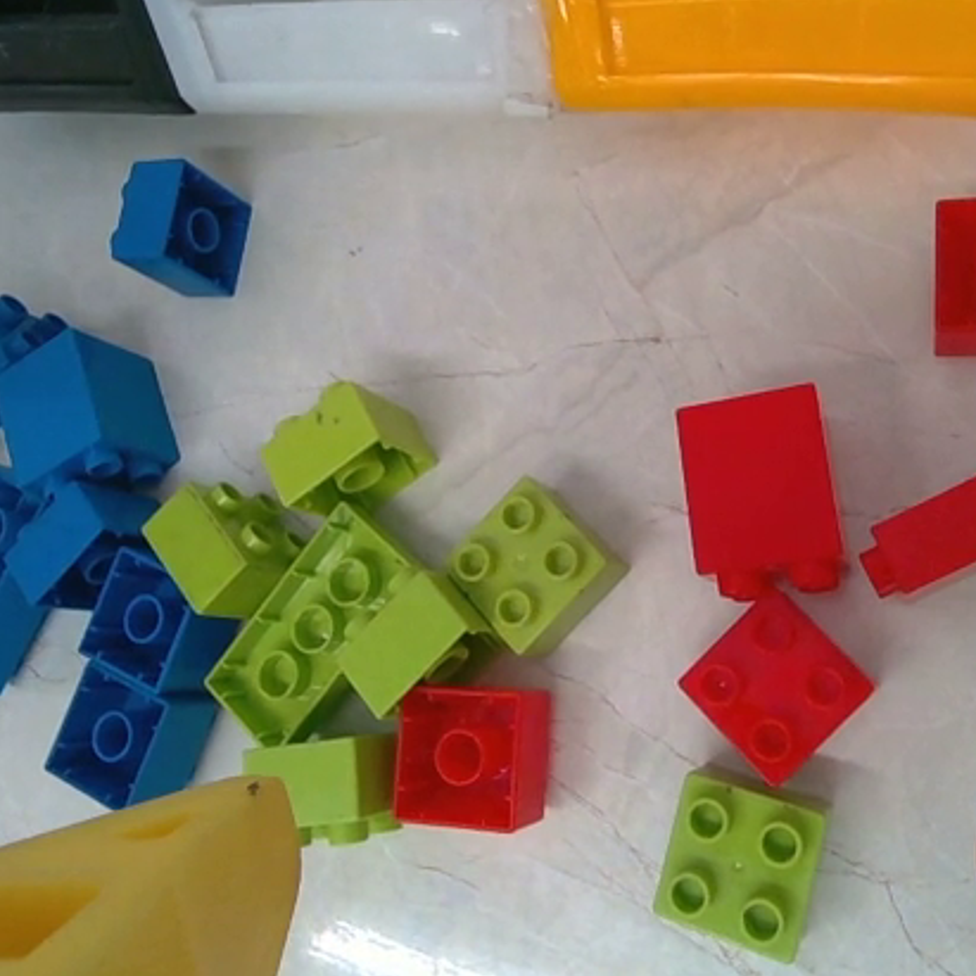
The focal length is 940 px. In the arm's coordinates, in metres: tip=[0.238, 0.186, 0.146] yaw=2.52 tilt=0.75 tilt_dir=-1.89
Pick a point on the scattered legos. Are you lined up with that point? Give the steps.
Scattered legos: pixel (514, 568)
Going straight down, the gripper lands at: (781, 761)
Gap right in the picture ≈ -0.063 m
Gap up in the picture ≈ 0.045 m
Picture right, in the arm's axes = (cos(yaw), sin(yaw)) = (cos(2.52), sin(2.52)) = (-0.813, 0.582)
Picture up, in the arm's axes = (-sin(yaw), cos(yaw)) = (-0.582, -0.813)
Move = gap right × picture right + gap up × picture up = -0.063 × (-0.813, 0.582) + 0.045 × (-0.582, -0.813) = (0.025, -0.073) m
New position = tip + move = (0.238, 0.186) + (0.025, -0.073) = (0.263, 0.113) m
Distance to move = √(0.025² + (-0.073)²) = 0.077 m
Lined up (within 0.02 m)? 0.077 ≥ 0.02, so no
